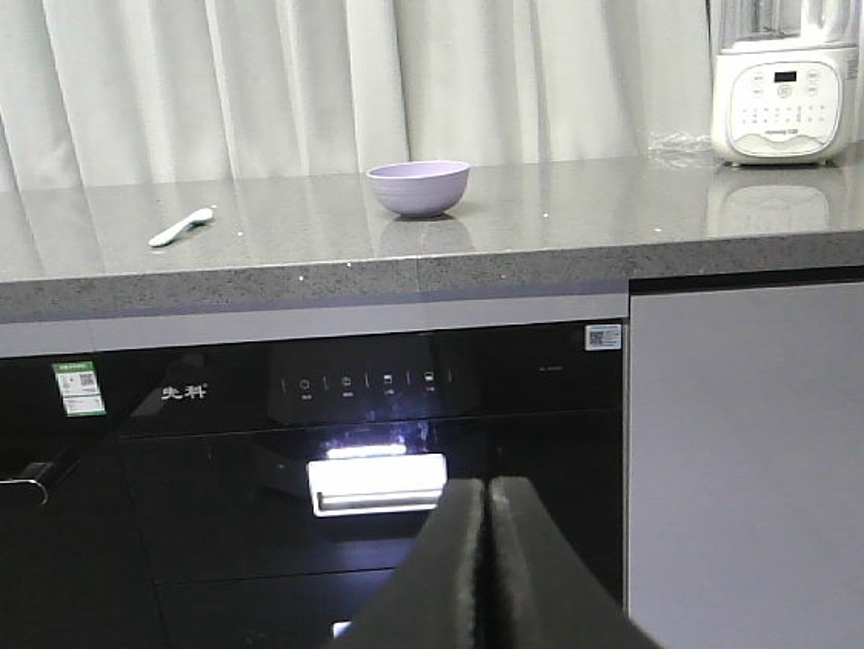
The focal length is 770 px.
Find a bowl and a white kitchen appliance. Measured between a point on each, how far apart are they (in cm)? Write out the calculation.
Bowl: at (412, 188), depth: about 93.3 cm
White kitchen appliance: at (787, 53), depth: about 109.8 cm
Offset in the image plane: about 55.7 cm
Depth offset = 109.8 - 93.3 = 16.5 cm
Distance = sqrt(offset in the image plane^2 + depth offset^2) = sqrt(55.7^2 + 16.5^2) = 58.1 cm
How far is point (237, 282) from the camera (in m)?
0.810
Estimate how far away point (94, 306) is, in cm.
81.9
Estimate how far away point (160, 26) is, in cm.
130.8
